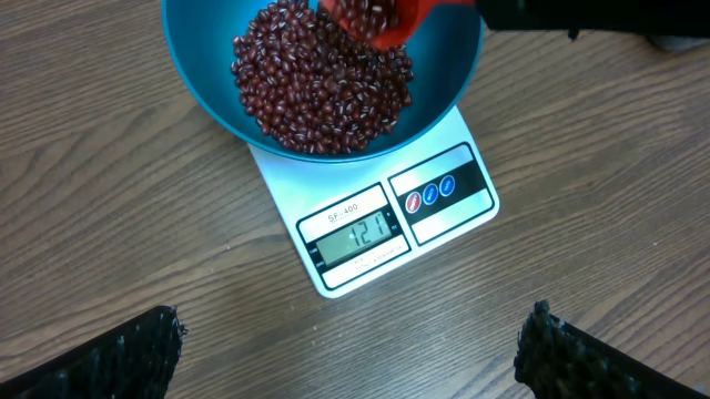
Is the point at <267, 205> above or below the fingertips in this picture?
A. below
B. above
B
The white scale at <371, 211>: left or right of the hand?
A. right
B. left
A
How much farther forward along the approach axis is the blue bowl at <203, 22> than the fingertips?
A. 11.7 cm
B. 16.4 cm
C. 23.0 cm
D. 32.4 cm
B
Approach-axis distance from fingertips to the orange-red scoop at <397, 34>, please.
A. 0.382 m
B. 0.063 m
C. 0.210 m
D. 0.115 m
D
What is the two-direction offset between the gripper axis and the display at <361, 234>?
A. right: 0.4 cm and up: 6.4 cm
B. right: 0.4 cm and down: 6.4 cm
B
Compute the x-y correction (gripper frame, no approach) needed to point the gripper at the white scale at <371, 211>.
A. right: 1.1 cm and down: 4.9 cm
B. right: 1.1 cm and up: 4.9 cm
A
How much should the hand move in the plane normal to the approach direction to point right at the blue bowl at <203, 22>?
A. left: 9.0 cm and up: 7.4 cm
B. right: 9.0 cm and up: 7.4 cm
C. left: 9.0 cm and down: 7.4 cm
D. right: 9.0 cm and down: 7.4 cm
A
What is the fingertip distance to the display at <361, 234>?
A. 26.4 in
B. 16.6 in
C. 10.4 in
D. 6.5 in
D
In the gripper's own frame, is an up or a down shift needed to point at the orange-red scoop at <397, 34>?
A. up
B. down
A
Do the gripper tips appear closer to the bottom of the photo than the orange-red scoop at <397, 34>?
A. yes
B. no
A
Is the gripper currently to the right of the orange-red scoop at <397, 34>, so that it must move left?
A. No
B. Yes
A
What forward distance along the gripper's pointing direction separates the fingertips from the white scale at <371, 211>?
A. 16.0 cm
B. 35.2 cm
A
